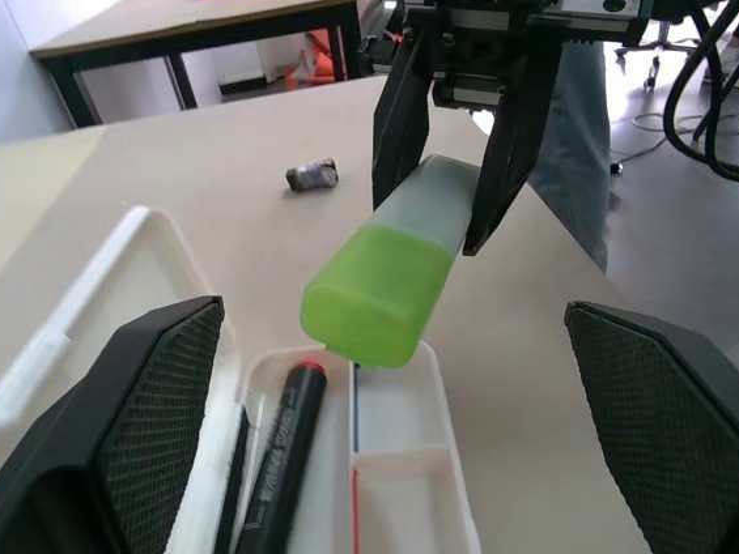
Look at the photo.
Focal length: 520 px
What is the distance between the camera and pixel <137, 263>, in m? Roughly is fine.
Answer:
0.19m
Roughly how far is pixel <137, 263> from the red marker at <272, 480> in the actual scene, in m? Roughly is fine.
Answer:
0.10m
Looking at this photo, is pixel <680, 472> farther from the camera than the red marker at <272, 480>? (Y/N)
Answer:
N
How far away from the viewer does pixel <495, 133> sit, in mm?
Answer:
168mm
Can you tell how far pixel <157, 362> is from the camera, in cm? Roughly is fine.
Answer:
7cm
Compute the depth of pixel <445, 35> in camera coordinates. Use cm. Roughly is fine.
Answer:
19cm
